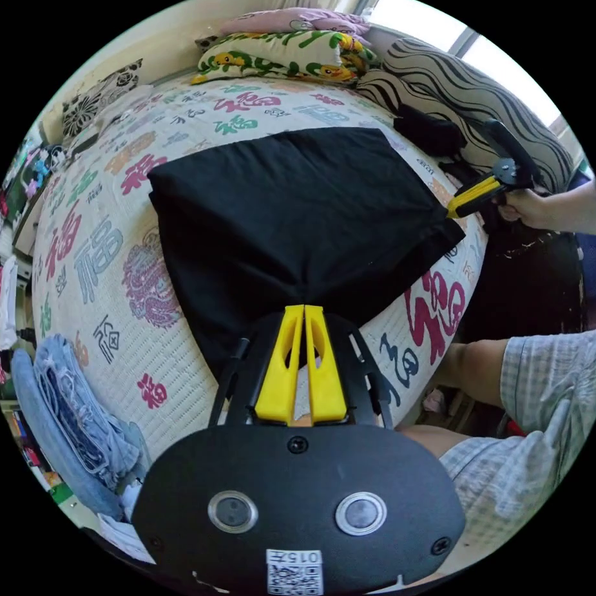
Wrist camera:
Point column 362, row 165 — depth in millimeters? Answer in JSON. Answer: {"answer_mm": 315}
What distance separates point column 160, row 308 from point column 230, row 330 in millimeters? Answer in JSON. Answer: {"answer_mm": 109}
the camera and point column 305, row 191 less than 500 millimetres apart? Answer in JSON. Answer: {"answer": true}
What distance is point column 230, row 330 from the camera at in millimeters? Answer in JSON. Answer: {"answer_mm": 209}
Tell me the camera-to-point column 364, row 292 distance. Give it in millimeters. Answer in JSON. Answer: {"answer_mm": 251}
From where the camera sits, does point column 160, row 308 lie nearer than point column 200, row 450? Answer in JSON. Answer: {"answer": false}
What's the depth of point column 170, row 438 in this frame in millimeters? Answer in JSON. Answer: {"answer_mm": 167}
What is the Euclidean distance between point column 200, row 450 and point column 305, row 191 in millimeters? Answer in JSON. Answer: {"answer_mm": 326}
